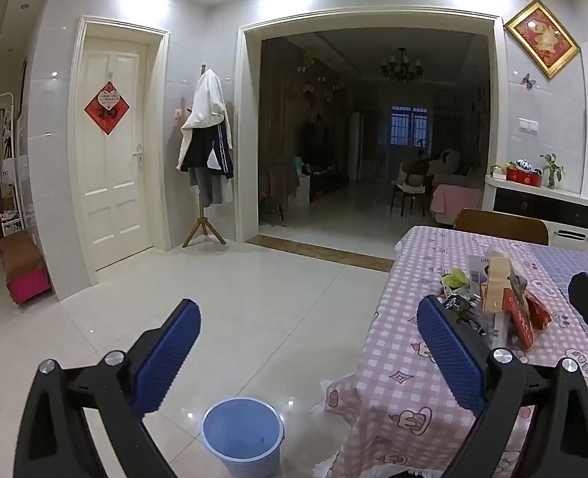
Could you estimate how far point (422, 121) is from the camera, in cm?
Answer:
I'd say 504.7 cm.
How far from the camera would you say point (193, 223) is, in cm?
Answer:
Close to 276.2 cm.
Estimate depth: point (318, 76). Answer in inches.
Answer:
Approximately 171.8 in.
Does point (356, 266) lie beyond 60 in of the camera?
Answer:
yes
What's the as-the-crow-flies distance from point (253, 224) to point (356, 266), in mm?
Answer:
Roughly 1196 mm.
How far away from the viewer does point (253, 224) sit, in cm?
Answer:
288.1 cm from the camera.
